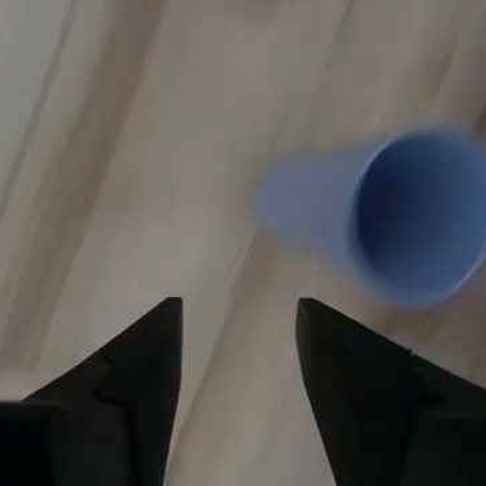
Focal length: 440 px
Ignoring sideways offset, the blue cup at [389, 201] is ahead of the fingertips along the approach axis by 16 cm.
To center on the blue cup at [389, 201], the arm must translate right.
